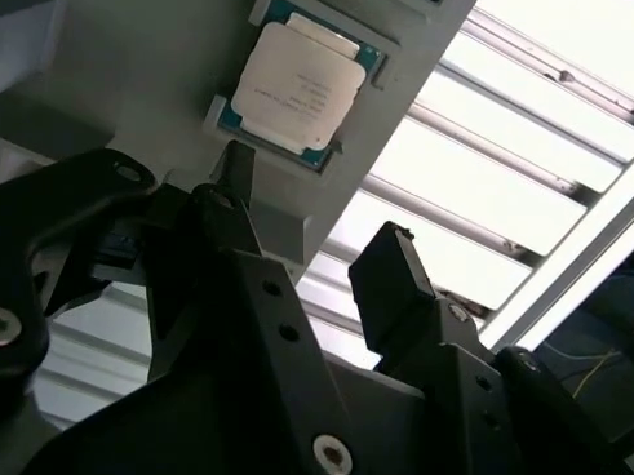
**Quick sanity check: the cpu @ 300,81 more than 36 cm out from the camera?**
no

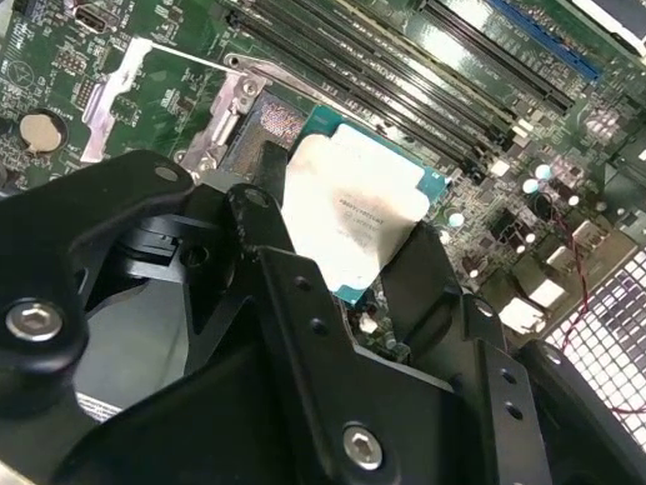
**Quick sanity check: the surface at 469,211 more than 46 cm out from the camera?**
no

